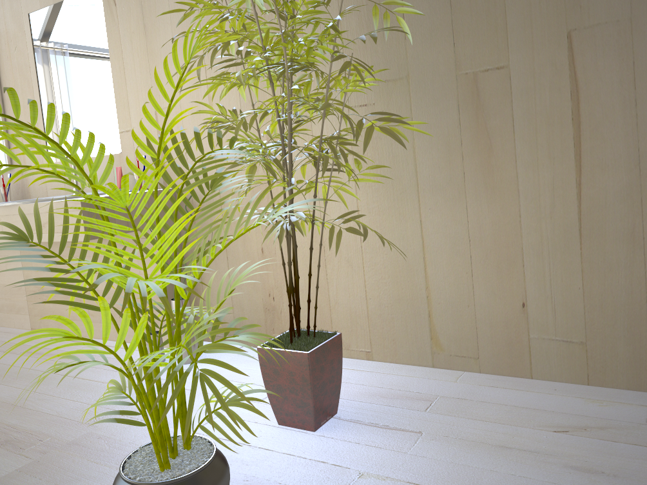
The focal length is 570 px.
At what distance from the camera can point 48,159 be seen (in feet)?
3.81

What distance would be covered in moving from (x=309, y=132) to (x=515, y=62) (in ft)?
2.80

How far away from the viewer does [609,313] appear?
6.14 feet

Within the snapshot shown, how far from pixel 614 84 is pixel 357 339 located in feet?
4.39

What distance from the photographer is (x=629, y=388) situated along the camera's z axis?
1882mm

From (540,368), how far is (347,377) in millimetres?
700

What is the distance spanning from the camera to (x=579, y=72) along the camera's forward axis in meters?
1.79

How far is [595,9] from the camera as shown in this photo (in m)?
1.73

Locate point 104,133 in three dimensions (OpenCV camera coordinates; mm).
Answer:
(-1174, -584, 3027)

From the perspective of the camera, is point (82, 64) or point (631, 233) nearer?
point (631, 233)

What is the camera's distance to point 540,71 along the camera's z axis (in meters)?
1.84

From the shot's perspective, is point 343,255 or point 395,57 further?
point 343,255

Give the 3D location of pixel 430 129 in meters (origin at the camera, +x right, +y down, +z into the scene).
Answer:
(0.39, -0.42, 2.07)

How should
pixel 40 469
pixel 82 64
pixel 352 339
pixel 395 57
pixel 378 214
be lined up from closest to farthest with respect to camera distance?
1. pixel 40 469
2. pixel 395 57
3. pixel 378 214
4. pixel 352 339
5. pixel 82 64

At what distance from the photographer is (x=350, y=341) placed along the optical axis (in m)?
2.42

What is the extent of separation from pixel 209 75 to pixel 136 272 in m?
1.04

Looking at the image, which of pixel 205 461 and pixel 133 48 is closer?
pixel 205 461

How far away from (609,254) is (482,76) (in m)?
0.72

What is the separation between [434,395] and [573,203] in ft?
2.61

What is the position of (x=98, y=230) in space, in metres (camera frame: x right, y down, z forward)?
(-0.96, -0.05, 2.45)

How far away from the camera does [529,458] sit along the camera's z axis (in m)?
1.54

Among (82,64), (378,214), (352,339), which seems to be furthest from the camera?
(82,64)

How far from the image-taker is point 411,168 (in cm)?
214
